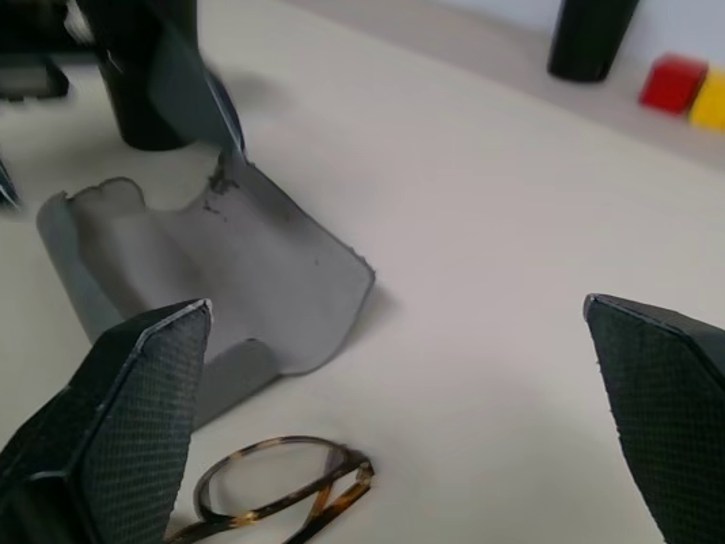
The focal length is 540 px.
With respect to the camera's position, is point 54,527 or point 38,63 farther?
point 38,63

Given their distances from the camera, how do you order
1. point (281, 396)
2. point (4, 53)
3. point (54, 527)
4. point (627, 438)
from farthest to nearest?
1. point (281, 396)
2. point (4, 53)
3. point (627, 438)
4. point (54, 527)

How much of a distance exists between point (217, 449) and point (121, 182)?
18.3cm

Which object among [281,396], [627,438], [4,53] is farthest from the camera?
[281,396]

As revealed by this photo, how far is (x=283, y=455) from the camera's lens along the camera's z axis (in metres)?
0.200

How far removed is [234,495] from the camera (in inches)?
7.34

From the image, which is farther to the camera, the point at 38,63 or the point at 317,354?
the point at 317,354

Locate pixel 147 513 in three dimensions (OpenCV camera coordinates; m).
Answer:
(-0.029, 0.032, 0.069)

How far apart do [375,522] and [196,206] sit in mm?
210

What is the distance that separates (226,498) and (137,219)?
0.179 m

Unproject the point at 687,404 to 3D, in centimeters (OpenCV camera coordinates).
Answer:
(4.3, 1.8, 7.1)

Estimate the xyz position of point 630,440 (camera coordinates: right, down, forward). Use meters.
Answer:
(0.043, 0.027, 0.086)

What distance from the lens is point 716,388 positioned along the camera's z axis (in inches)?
2.60

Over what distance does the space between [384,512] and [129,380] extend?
5.64 inches

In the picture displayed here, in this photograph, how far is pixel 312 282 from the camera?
0.272m

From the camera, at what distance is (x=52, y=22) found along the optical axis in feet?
0.594

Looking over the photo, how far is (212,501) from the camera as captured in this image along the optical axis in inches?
7.27

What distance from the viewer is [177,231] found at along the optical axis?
29.9 cm

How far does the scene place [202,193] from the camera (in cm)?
32.5

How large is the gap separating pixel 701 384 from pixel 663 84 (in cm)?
51.3

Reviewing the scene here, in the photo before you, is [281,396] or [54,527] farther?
[281,396]

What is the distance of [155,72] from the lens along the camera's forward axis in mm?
208
